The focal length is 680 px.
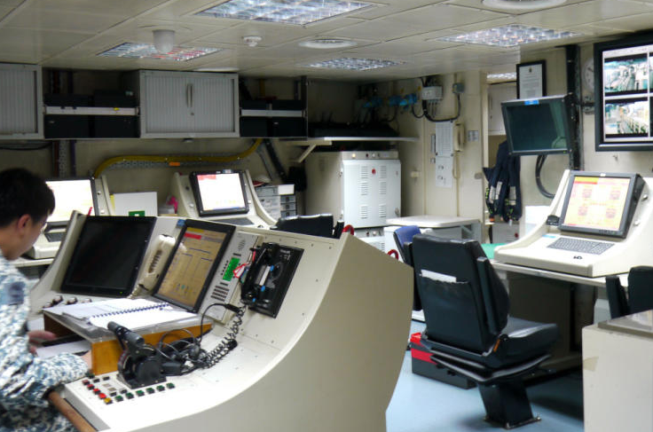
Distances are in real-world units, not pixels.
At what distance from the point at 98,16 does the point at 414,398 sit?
8.74ft

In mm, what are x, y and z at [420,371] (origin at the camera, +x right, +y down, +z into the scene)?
(597, 981, 4277)

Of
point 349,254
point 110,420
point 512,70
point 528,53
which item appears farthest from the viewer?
point 512,70

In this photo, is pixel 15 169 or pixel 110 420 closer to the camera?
pixel 110 420

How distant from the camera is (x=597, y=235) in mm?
3967

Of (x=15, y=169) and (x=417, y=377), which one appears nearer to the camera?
(x=15, y=169)

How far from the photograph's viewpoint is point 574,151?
4563mm

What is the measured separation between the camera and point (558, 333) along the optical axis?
3508mm

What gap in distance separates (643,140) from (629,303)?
6.11ft

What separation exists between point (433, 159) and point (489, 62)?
1271mm

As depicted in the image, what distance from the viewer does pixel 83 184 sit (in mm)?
5332

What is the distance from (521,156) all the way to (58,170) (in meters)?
3.60

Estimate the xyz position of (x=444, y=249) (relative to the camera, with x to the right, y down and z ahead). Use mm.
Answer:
(551, 158, 3179)

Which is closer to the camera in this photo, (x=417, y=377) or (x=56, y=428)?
(x=56, y=428)

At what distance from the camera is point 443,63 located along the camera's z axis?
5.57 meters

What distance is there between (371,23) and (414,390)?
2136 millimetres

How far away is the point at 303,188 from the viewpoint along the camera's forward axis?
22.2ft

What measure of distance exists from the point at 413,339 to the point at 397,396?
21.1 inches

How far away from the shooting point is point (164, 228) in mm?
2823

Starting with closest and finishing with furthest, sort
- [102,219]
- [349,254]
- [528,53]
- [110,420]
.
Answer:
[110,420], [349,254], [102,219], [528,53]

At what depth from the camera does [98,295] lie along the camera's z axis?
9.00 feet

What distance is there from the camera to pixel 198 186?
19.1 feet

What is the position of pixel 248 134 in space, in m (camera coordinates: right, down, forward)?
(-0.68, -0.72, 6.01)
